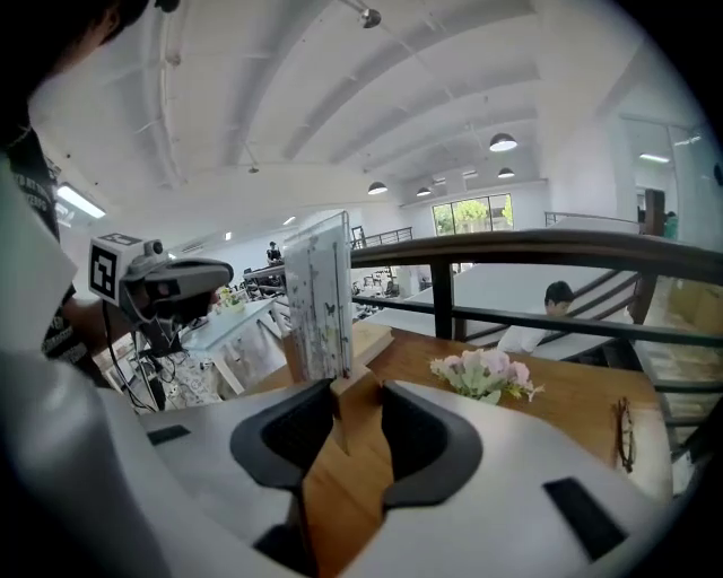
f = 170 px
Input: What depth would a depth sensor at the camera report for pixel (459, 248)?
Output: 40 cm.
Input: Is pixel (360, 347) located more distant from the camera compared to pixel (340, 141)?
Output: No.
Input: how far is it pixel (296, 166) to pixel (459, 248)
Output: 525 cm.
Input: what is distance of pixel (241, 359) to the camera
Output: 203 cm.
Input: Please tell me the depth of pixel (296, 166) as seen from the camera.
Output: 385 cm.
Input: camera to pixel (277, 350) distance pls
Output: 212 cm.
